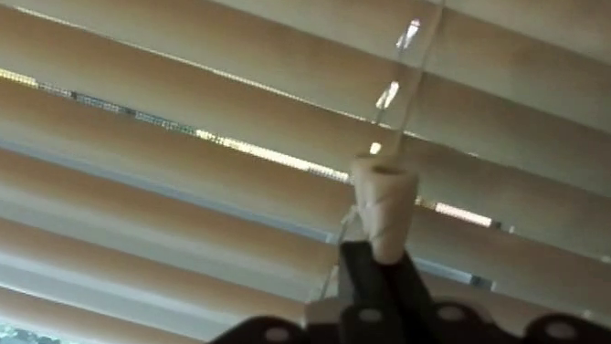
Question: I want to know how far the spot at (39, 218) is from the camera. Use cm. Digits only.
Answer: 20.6

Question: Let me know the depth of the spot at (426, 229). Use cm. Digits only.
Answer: 21.5

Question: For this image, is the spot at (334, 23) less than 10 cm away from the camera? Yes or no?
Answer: No.

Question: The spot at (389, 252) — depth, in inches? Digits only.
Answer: 6.3

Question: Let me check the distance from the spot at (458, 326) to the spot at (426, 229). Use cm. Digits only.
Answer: 9.0

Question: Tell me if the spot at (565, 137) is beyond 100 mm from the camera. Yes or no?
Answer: Yes.

